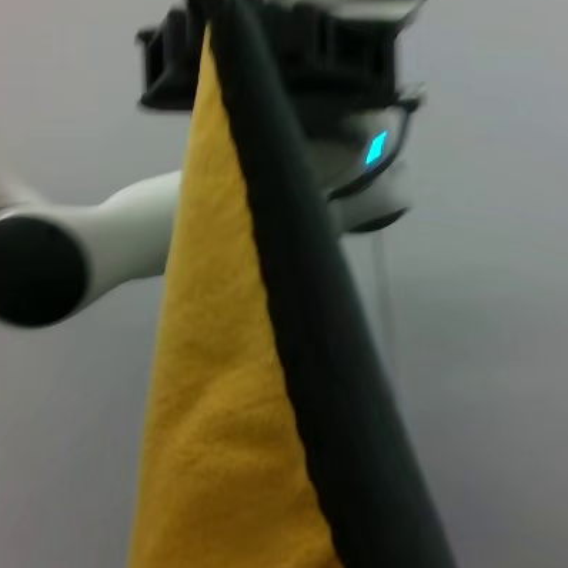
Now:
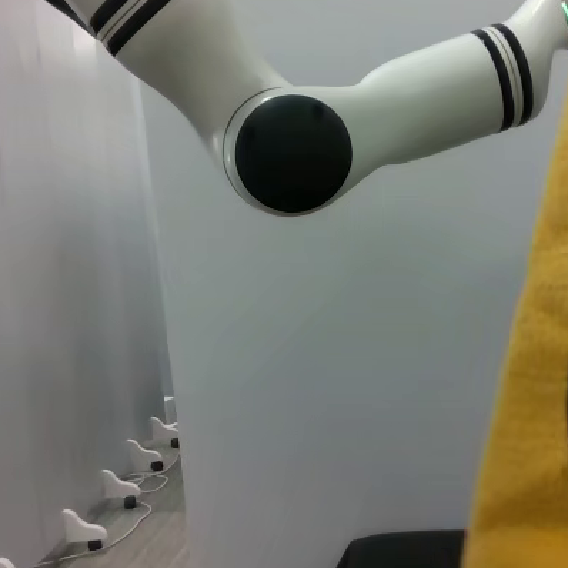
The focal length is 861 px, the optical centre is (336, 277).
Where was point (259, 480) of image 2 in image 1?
out of view
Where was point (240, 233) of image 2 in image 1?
[15, 335]
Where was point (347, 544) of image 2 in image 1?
out of view
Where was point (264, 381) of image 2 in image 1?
[45, 488]
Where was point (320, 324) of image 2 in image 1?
[103, 423]
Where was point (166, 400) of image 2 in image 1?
out of view
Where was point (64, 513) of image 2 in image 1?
out of view
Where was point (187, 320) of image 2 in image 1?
out of view
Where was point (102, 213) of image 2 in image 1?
out of view
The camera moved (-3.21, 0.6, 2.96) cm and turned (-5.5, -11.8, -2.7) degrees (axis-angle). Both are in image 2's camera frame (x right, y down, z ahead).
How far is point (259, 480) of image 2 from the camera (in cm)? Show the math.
Same point in image 1: out of view, so can't triangulate
Depth by eye: about 77.0 cm
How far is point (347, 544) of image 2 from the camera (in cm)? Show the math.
Same point in image 1: out of view, so can't triangulate
Depth by eye: about 76.4 cm
